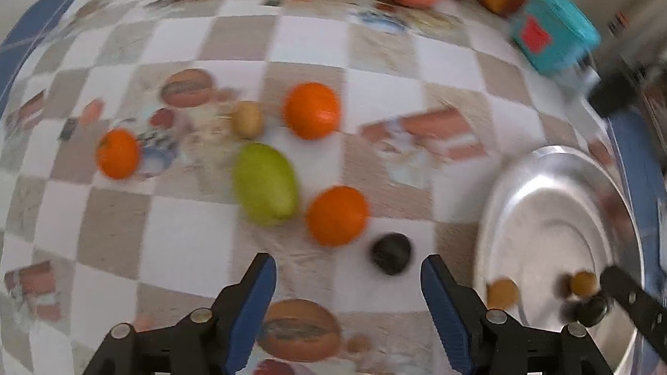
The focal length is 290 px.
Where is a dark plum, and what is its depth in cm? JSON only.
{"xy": [391, 254], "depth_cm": 16.5}
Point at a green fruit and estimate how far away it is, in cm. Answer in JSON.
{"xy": [267, 184], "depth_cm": 15.4}
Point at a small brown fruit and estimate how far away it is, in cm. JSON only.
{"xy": [246, 118], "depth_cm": 18.3}
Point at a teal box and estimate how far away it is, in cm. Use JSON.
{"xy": [555, 36], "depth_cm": 23.1}
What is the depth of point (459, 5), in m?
0.304
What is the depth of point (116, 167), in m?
0.155
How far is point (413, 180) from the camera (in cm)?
20.4
